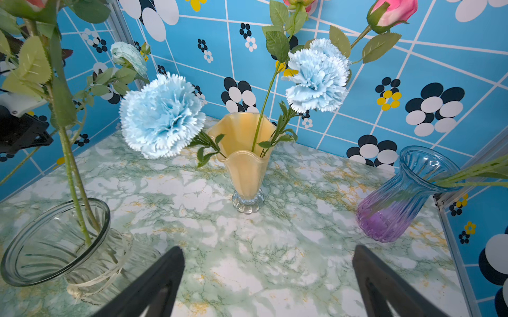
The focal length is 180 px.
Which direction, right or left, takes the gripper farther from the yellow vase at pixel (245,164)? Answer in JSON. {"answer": "right"}
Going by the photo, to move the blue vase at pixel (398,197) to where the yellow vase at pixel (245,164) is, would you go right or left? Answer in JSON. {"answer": "left"}
